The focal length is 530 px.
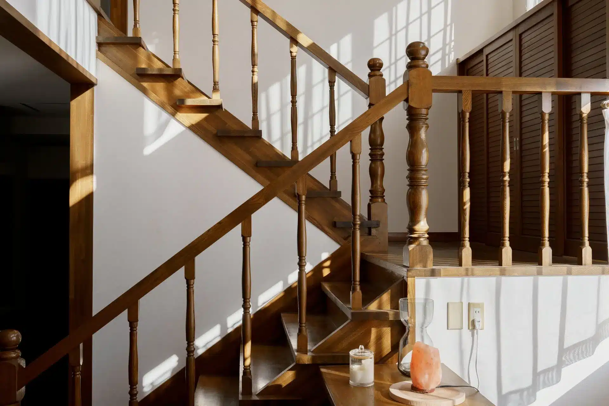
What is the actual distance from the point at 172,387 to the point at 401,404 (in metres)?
1.78

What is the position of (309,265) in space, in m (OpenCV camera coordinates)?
(0.03, 0.36, 3.08)

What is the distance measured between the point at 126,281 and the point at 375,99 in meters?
1.77

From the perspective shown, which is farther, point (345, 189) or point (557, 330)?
point (345, 189)

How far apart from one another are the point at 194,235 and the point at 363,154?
74.1 inches

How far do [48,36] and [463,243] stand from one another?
6.85 ft

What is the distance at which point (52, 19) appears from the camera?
2.50 m

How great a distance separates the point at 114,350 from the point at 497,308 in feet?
7.01

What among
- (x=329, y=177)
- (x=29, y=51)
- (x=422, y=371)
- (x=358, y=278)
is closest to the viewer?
(x=422, y=371)

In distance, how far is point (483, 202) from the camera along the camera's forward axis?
4.14 m

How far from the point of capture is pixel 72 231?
3041 mm

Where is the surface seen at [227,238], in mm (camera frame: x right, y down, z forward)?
(-457, 208, 3137)

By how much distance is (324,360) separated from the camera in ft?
6.99

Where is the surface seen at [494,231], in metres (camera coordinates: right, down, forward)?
(1.42, 0.21, 3.97)

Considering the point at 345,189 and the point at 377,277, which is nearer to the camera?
the point at 377,277

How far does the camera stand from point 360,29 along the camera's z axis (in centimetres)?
457

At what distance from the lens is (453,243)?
4367 mm

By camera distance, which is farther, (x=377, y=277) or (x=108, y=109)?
(x=108, y=109)

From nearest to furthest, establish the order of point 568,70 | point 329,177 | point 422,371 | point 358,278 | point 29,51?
point 422,371 < point 358,278 < point 29,51 < point 568,70 < point 329,177

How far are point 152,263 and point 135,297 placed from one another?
1024 mm

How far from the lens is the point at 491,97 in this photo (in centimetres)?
402

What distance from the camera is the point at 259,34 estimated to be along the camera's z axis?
4492 millimetres

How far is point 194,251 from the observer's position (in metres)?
2.14
